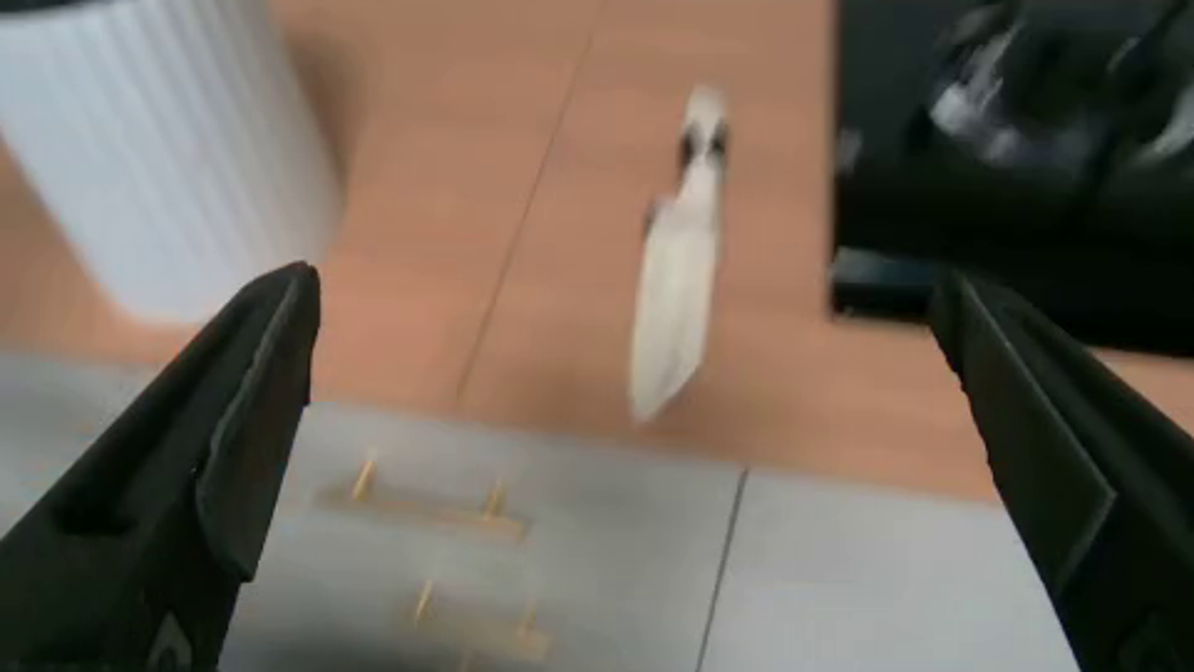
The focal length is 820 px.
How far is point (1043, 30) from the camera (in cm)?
63.5
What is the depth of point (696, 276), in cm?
50.3
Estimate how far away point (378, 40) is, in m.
0.689
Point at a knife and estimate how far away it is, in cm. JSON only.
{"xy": [683, 216], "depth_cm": 53.1}
